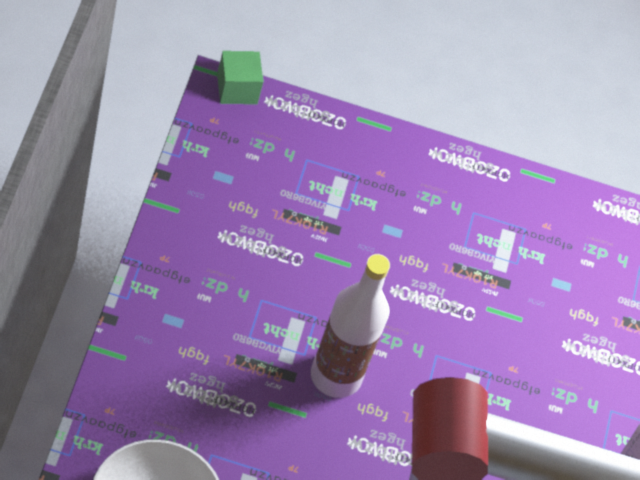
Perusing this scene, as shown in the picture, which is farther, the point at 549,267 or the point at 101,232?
the point at 101,232

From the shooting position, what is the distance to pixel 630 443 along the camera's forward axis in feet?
9.691

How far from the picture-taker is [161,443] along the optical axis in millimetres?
2923

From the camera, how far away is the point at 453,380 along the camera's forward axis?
7.724 ft

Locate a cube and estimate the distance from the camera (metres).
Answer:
[240, 77], 3.278 metres

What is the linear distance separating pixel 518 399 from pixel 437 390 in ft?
2.596

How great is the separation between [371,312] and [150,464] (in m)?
0.370

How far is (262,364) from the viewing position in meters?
3.077

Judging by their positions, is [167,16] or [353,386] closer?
[353,386]

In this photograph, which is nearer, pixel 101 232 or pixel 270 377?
pixel 270 377

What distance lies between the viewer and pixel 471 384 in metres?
2.359

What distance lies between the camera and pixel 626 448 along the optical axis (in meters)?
2.968

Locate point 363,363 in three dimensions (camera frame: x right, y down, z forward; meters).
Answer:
(0.061, 0.173, 3.000)

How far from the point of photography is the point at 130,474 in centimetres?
292.9

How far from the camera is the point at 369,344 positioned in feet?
9.689

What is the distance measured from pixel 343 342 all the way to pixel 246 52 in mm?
579

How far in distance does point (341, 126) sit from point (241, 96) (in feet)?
0.537

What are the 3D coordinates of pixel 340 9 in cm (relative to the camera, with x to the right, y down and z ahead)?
(4.2, -47.2, 438.1)
